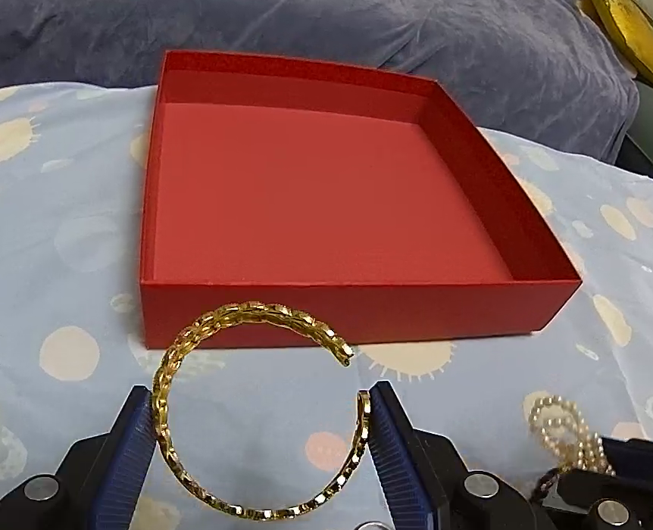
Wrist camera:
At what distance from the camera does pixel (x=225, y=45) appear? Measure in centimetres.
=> About 72.9 centimetres.
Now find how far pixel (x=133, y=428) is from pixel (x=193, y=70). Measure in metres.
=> About 0.322 metres.
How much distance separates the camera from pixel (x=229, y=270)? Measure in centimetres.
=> About 25.5 centimetres.
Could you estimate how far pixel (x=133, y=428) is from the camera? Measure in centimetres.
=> About 9.3 centimetres.
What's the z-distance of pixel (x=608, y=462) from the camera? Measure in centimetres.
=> About 15.8 centimetres.
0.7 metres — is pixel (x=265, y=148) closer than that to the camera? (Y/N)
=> Y.
